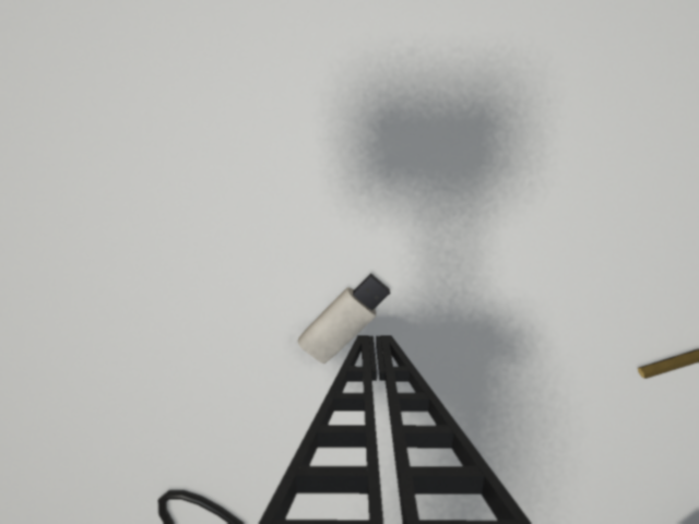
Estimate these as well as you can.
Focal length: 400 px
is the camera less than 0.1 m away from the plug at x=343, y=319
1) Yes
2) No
2) No

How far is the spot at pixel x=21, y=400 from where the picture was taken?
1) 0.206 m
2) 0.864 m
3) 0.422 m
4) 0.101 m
1) 0.206 m

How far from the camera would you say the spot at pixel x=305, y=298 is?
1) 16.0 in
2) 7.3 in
2) 7.3 in

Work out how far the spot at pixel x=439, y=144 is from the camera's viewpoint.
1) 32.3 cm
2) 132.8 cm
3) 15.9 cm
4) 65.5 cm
3) 15.9 cm

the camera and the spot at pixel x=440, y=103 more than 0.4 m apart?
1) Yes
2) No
2) No

